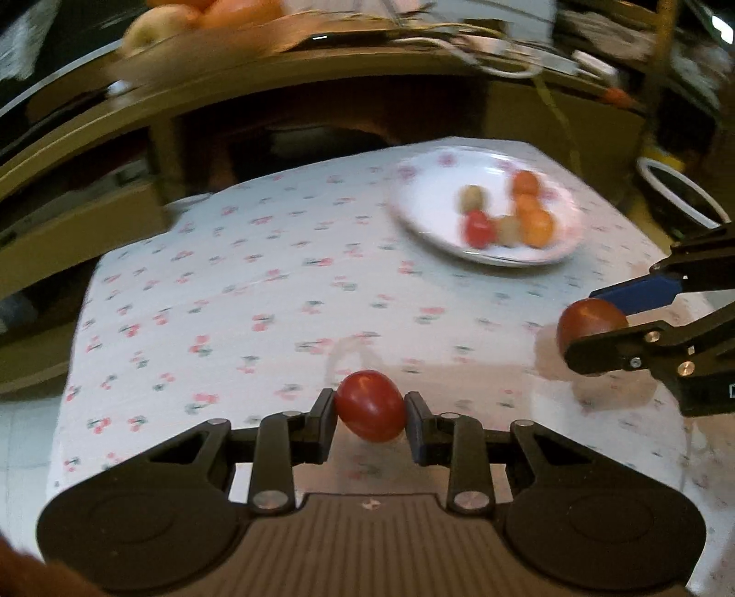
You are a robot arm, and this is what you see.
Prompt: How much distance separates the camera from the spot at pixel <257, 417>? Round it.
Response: 18 cm

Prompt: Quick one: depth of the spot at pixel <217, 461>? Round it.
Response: 8 cm

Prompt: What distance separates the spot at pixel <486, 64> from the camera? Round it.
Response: 32 cm

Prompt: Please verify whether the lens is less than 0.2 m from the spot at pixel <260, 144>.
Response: no

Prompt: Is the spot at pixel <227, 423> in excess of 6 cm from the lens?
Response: yes

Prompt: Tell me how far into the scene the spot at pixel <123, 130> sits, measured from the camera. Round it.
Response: 23 cm

